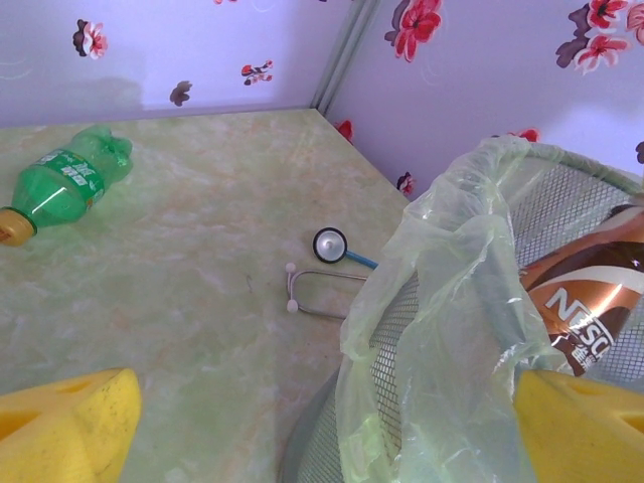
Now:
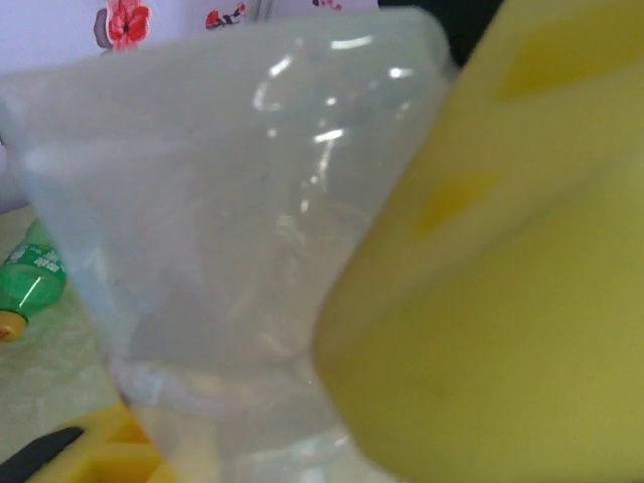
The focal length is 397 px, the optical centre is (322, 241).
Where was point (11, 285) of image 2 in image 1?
[32, 186]
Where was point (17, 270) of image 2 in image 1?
[43, 172]
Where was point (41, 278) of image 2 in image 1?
[65, 188]
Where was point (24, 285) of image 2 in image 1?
[45, 190]
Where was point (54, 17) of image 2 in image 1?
out of view
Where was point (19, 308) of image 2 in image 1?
[31, 213]
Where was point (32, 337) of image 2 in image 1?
[41, 250]
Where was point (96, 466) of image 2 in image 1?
on the gripper
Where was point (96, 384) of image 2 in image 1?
[85, 319]
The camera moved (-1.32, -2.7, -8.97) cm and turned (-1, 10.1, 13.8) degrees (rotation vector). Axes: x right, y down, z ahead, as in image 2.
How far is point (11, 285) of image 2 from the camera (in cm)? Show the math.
Match in image 1: (32, 186)
Lens distortion: small
With the camera's turn undone = (32, 186) rotated by (1, -10.1, -13.8) degrees = (-100, 261)
Disparity in x = -100 - 11 = -111 px
Pixels from centre = -100 - 322 = -422 px
Depth = (focal length · move right - pixels from centre · move ahead) / disparity = (397 · (-1.32) - (-422) · (-8.97)) / (-111) = (-524.04 - 3785.34) / (-111) = -4309.38 / (-111) = 38.8 cm
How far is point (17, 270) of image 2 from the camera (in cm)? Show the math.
Match in image 1: (43, 172)
Lens distortion: small
With the camera's turn undone = (43, 172) rotated by (1, -10.1, -13.8) degrees = (-89, 242)
Disparity in x = -89 - 17 = -106 px
Pixels from centre = -89 - 322 = -411 px
Depth = (focal length · move right - pixels from centre · move ahead) / disparity = (397 · (-1.32) - (-411) · (-8.97)) / (-106) = (-524.04 - 3686.67) / (-106) = -4210.71 / (-106) = 39.7 cm
